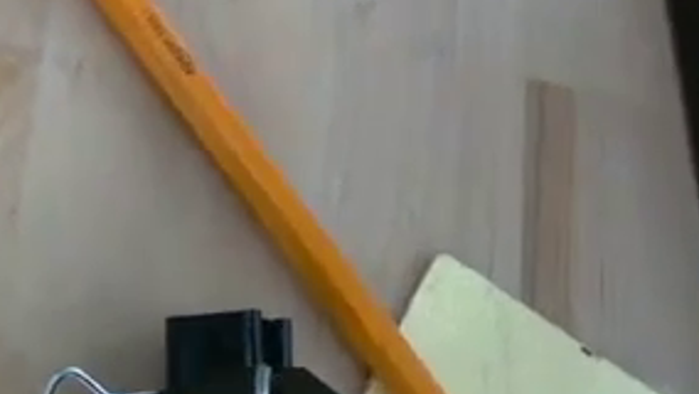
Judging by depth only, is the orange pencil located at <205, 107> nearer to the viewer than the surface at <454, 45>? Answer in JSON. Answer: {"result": true}
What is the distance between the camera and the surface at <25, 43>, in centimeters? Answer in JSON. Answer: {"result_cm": 12.4}
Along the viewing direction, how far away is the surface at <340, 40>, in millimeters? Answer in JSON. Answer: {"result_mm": 147}
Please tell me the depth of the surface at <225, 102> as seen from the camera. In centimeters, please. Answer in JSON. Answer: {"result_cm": 13.5}
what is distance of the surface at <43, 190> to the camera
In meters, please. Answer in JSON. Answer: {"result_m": 0.119}
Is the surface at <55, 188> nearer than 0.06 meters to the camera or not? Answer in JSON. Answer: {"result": false}
